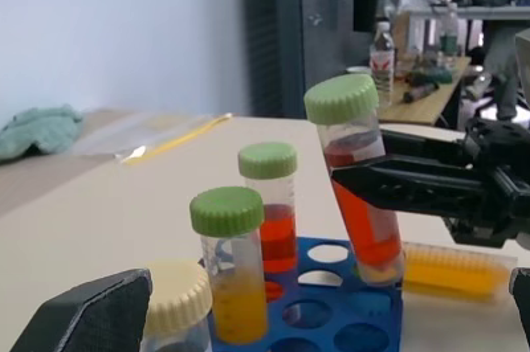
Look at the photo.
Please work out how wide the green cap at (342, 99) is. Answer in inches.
1.3
